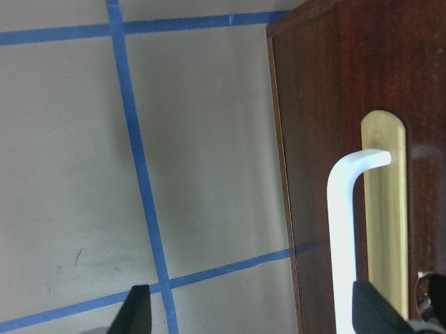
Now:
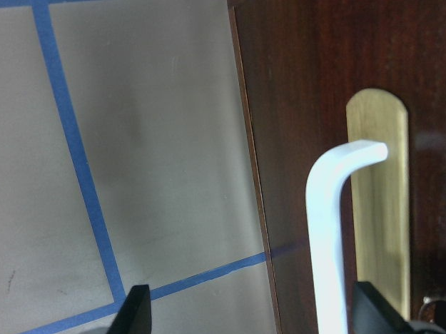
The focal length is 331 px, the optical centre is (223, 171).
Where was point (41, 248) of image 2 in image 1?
[104, 231]
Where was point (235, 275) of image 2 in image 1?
[262, 267]
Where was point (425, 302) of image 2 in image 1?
[419, 276]
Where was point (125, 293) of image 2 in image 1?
[168, 275]
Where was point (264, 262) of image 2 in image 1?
[288, 257]
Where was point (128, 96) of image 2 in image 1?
[181, 109]
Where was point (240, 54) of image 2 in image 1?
[275, 76]
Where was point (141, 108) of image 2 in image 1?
[191, 119]
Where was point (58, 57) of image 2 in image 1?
[128, 76]
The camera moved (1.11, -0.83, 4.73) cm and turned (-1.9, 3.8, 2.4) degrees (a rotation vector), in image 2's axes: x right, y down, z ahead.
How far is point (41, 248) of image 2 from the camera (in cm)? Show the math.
Same point in image 1: (104, 231)
Lens distortion: small
Corrected for the turn = (104, 231) rotated by (1.9, -3.8, -2.4) degrees = (82, 227)
Shift in x = 82 - 41 = 41 px
Pixels from centre = 82 - 223 = -141 px
Depth = (focal length * move right - pixels from centre * move ahead) / shift = (331 * 1.11 - (-141) * 4.73) / 41 = (367.41 - (-666.93)) / 41 = 1034.34 / 41 = 25.2 cm
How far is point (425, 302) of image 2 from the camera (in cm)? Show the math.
Same point in image 1: (419, 276)
Lens distortion: small
Corrected for the turn = (419, 276) rotated by (1.9, -3.8, -2.4) degrees = (393, 253)
Shift in y = 253 - 302 = -49 px
Pixels from centre = 253 - 171 = 82 px
Depth = (focal length * move down - pixels from centre * move ahead) / shift = (331 * (-0.83) - 82 * 4.73) / (-49) = (-274.73 - 387.86) / (-49) = -662.59 / (-49) = 13.5 cm
